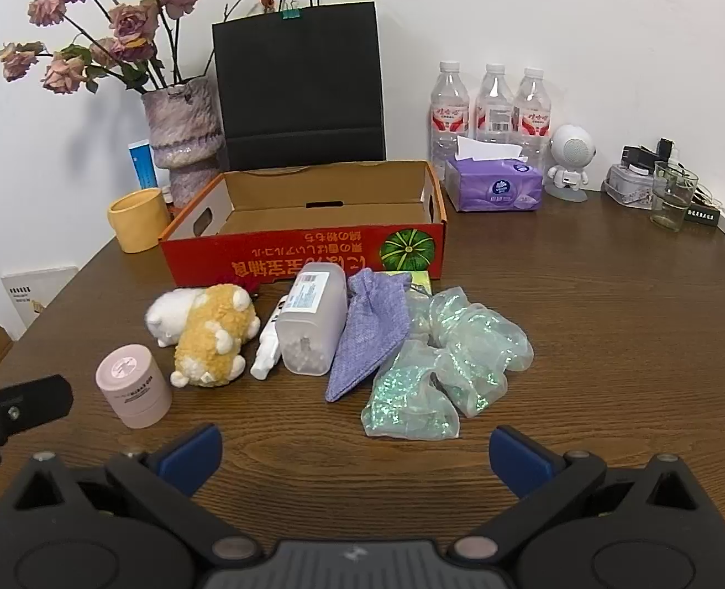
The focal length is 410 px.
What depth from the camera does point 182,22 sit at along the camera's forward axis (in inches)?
23.28

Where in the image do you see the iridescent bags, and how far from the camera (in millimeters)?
(439, 368), 279 millimeters

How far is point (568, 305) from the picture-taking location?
40.8 centimetres

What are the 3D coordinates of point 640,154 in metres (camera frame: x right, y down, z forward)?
(0.525, -0.279, 0.618)

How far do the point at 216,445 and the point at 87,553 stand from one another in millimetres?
84

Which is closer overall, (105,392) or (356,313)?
(105,392)

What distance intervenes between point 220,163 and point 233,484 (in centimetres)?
61.2

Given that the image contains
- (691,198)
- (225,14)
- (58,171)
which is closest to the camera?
(691,198)

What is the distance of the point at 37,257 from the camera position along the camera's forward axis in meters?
0.925

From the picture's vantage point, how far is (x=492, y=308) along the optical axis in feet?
1.352

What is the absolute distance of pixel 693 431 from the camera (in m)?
0.256

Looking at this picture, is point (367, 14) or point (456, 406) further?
point (367, 14)

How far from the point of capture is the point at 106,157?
75.7 cm

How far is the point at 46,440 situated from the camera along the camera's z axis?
0.289 meters

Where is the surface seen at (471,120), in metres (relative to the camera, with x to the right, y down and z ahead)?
(0.184, -0.299, 0.641)

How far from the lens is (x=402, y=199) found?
0.635m

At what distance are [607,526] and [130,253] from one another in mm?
691

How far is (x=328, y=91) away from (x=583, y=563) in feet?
2.057
